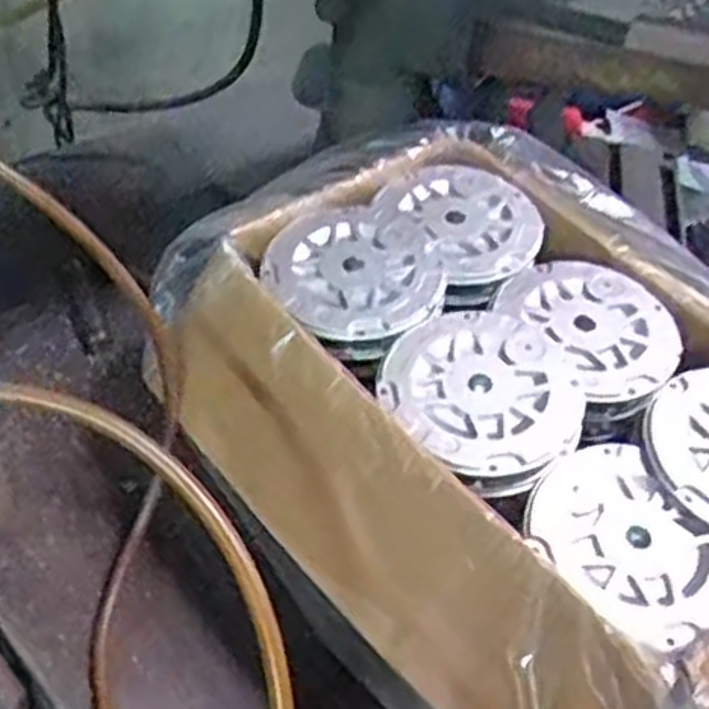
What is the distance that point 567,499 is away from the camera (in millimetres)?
613

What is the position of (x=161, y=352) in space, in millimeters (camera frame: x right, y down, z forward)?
(-140, -2, 681)

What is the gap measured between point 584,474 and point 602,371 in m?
0.09

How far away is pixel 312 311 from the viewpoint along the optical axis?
2.275ft

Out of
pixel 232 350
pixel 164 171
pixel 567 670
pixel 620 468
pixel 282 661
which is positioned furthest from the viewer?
pixel 164 171

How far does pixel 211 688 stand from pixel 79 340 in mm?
385

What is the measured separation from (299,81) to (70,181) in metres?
0.35

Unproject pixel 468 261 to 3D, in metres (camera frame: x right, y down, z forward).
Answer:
(0.088, -0.072, 0.736)

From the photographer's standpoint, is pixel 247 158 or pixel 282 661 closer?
pixel 282 661

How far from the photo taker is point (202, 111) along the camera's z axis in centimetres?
108.6

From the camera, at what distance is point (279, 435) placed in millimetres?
658

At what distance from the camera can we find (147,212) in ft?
3.83

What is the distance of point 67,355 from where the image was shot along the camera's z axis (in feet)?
3.02

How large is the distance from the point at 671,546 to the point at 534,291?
21.9 centimetres

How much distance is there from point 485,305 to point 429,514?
20.3cm

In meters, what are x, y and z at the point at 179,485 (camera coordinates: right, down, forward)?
(-0.086, 0.065, 0.460)

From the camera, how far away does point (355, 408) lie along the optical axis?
2.027 feet

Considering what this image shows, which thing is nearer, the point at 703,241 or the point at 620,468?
the point at 620,468

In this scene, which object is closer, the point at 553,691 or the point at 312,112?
the point at 553,691

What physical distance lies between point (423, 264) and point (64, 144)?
62.6 cm

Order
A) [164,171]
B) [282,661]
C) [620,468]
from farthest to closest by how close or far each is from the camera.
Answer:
1. [164,171]
2. [620,468]
3. [282,661]

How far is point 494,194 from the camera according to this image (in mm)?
796

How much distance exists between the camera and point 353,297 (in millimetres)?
699
